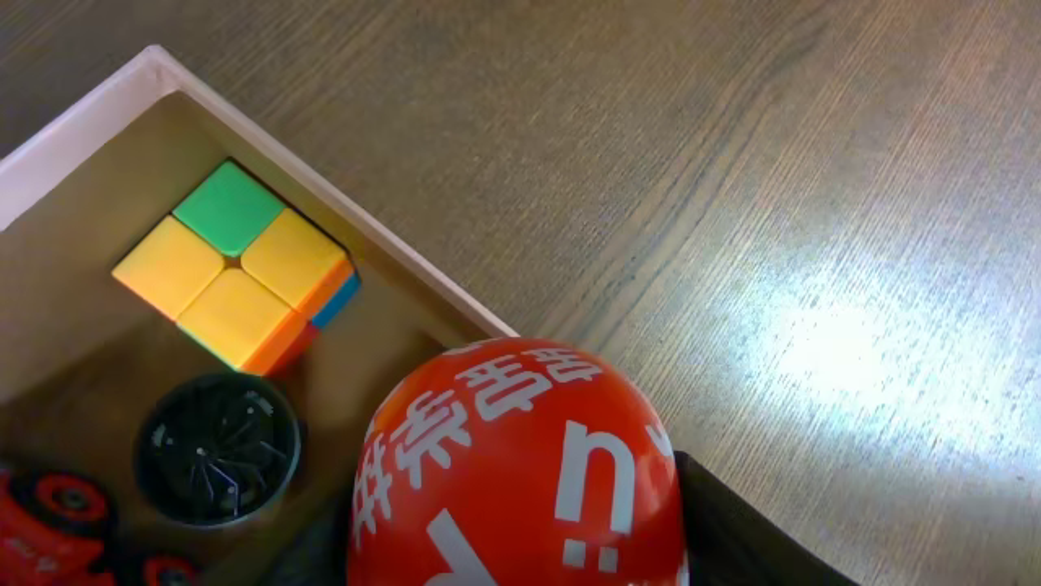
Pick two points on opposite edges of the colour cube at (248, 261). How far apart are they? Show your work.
Real size ≈ 4.9 cm
Edge pixels: (191, 335), (290, 210)
Apparent size = √((290 − 191)² + (335 − 210)²) = 159 px
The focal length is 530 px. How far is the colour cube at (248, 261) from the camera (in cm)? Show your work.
Depth = focal length × real size / apparent size = 530 × 4.9 / 159 = 16.3 cm
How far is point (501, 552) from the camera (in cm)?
6.6
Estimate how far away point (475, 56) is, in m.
0.255
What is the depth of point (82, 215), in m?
0.138
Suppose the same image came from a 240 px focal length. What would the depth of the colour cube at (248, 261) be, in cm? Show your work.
Depth = focal length × real size / apparent size = 240 × 4.9 / 159 = 7.4 cm
